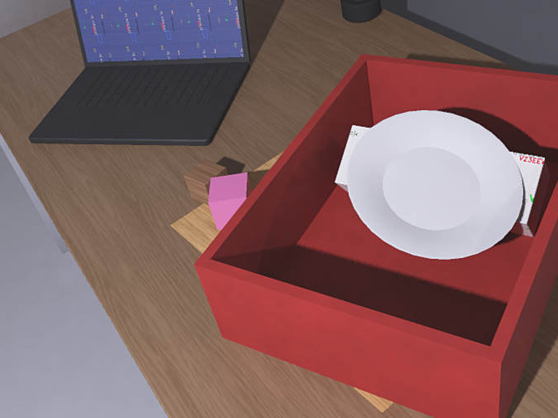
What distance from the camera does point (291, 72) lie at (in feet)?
3.746

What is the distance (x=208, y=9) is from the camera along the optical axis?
114.9cm

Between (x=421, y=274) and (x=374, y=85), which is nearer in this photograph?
(x=421, y=274)

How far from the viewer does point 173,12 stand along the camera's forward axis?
3.843 ft

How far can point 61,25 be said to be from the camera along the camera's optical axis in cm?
146.3

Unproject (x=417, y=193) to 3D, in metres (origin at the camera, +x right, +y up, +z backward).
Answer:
(0.147, 0.016, -0.735)

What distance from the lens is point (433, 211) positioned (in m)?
0.725

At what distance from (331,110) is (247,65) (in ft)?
1.193

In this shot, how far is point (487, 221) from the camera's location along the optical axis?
2.330ft

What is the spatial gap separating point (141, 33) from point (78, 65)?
178 millimetres

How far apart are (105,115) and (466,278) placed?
0.662 meters

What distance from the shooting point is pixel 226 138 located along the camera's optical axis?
1.037 metres

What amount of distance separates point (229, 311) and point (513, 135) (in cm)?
42.7

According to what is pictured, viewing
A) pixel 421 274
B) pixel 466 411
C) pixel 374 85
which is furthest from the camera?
pixel 374 85

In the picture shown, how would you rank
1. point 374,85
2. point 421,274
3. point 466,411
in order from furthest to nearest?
1. point 374,85
2. point 421,274
3. point 466,411

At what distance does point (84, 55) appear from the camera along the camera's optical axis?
1262mm

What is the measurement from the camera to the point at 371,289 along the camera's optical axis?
765mm

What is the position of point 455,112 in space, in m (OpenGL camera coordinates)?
(0.226, 0.124, -0.885)

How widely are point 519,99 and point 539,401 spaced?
36.5 cm

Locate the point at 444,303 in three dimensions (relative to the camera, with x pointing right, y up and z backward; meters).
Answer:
(0.176, -0.100, -0.733)

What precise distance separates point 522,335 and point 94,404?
110.0 cm
